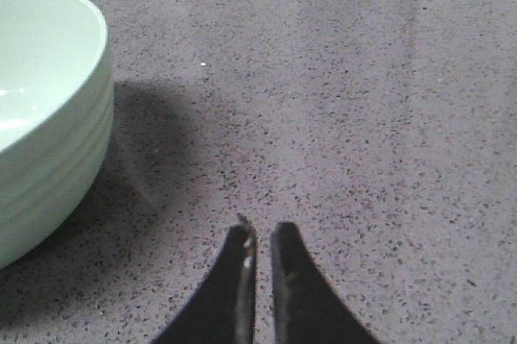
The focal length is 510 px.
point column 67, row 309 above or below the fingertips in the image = Below.
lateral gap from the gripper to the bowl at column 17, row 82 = Left 0.15 m.
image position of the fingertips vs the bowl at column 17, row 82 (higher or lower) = Lower.
